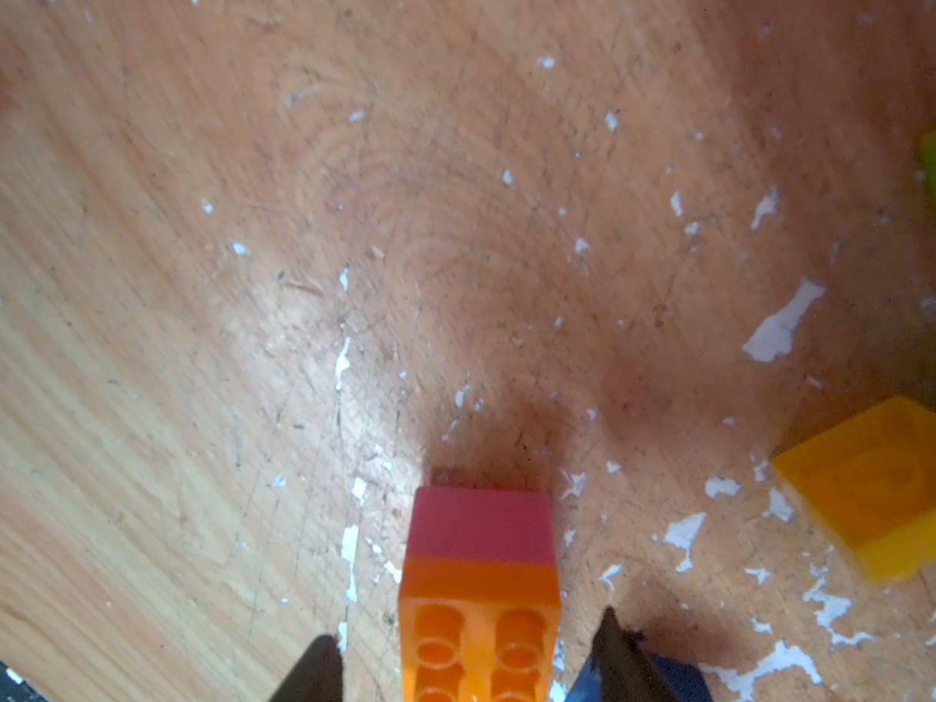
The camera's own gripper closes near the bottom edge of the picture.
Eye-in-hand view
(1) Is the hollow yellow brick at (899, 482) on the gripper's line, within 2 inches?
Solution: No
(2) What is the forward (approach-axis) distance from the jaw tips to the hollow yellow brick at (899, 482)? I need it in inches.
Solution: 0.8 inches
